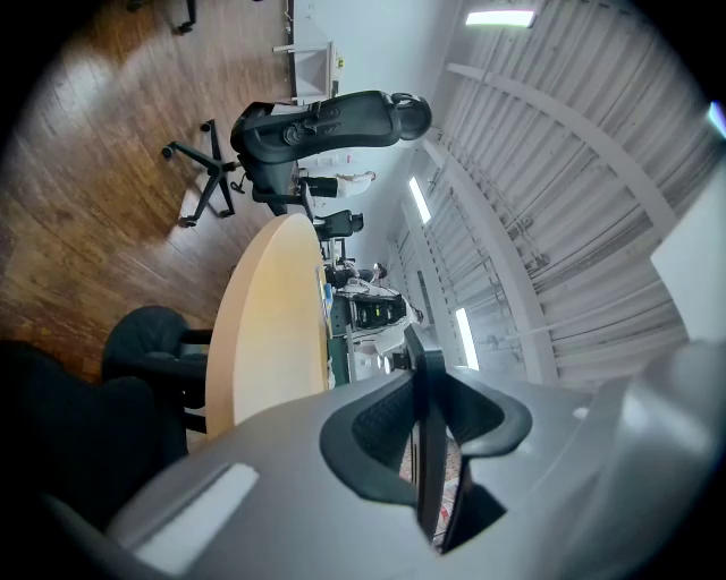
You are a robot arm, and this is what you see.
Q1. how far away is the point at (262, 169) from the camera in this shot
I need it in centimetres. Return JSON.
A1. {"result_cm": 61.9}

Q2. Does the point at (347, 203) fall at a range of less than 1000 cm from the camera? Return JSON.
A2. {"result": true}

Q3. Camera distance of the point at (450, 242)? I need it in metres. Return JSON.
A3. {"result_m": 3.227}

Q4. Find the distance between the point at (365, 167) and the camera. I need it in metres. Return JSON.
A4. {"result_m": 3.595}

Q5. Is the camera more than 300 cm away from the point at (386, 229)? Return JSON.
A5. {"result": true}

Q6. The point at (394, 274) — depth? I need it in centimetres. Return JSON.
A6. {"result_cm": 482.6}

